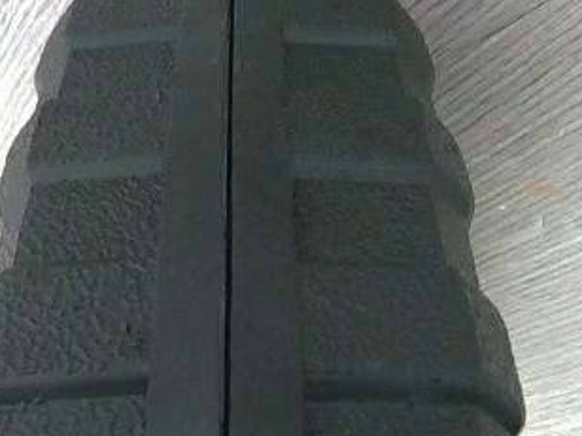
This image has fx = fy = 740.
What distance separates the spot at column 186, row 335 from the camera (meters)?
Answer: 0.081 m
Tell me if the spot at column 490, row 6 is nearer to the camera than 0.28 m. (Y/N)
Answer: Y
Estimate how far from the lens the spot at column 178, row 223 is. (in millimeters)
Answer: 91 mm
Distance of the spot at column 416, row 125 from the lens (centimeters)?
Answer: 10.6 cm
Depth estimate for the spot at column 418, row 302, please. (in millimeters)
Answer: 86 mm
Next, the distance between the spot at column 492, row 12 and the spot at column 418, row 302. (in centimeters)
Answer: 9.1 cm
